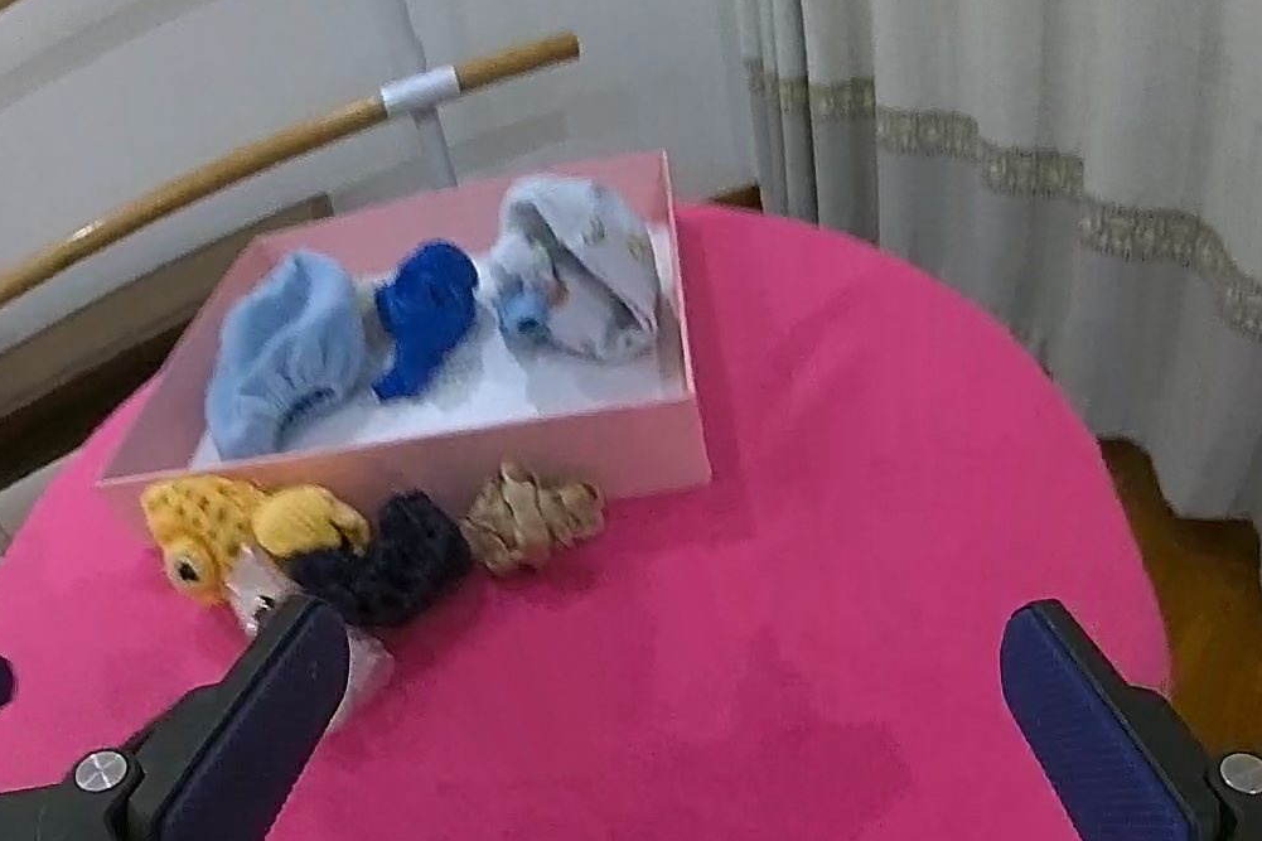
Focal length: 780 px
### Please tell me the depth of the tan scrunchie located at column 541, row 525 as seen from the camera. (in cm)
26.9

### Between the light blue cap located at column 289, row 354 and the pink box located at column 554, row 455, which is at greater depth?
light blue cap

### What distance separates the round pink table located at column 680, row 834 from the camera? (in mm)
195

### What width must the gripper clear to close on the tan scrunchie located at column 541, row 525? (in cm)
4.9

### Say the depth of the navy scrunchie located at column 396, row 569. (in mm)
261

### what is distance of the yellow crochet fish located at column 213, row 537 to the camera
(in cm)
26.5

